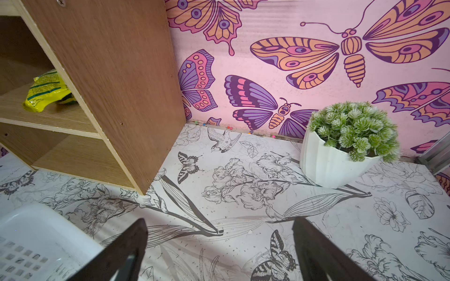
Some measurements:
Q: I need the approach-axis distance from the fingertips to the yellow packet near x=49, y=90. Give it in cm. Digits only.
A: 20.8
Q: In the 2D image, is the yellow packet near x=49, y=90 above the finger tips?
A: yes
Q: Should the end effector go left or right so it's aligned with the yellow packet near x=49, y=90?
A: left
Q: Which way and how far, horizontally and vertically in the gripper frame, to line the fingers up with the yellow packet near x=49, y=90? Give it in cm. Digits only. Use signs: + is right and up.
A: -29.3, 3.6
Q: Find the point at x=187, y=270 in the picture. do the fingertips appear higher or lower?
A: higher
